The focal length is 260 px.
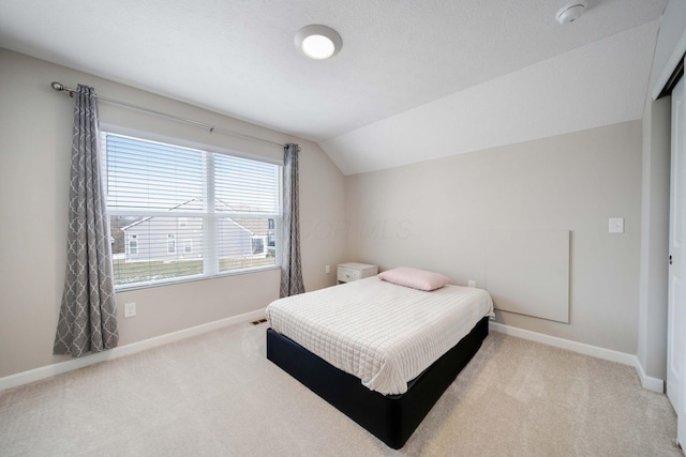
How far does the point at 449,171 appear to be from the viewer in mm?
3162

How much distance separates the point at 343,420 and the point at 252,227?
2386 millimetres

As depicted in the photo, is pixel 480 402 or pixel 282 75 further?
pixel 282 75

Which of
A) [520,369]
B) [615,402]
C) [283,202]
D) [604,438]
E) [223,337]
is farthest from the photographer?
[283,202]

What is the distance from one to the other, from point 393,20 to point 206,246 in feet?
8.86

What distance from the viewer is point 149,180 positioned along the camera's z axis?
2520 mm

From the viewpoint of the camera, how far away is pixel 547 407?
1667mm

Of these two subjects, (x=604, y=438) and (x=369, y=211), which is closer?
(x=604, y=438)

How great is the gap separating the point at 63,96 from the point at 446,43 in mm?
2937

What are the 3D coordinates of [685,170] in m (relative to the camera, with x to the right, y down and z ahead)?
(1.75, -0.30, 1.33)

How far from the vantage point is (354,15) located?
1.55 meters

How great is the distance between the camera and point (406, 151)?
132 inches

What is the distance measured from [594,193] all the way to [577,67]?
1066 millimetres

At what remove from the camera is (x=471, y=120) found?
2.64 m

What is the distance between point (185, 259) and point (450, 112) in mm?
3140

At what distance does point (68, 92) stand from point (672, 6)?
398 centimetres

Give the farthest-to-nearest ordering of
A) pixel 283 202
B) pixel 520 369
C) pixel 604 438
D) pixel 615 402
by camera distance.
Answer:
pixel 283 202 → pixel 520 369 → pixel 615 402 → pixel 604 438

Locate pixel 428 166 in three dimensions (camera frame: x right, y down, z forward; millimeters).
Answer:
(1096, -799, 3357)

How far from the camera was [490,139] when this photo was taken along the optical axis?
109 inches

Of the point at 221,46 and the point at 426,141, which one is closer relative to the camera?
the point at 221,46

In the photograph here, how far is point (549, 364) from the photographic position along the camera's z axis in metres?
2.17

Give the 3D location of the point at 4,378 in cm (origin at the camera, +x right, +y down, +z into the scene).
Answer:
(-241, 107, 186)

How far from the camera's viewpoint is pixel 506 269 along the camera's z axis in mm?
2738
